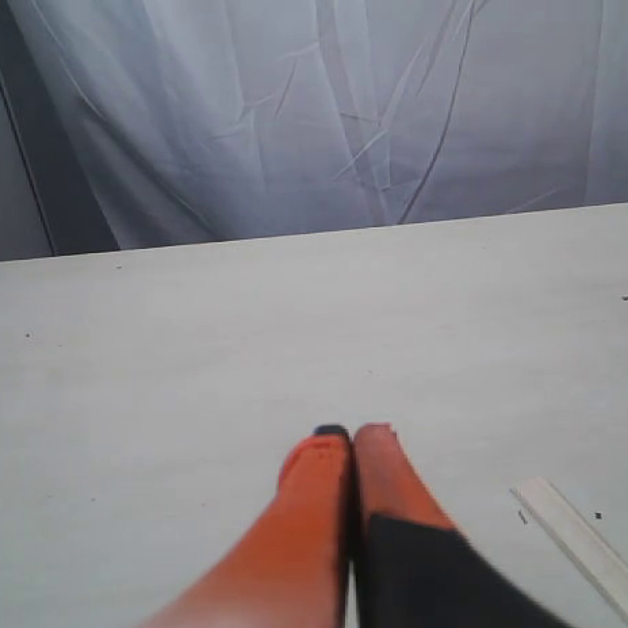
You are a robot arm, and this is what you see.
Determine whether the wooden stick located at <602, 567> is within 10 centimetres of the end-effector fingertips. Write 1 for yes and 0 for no. 0
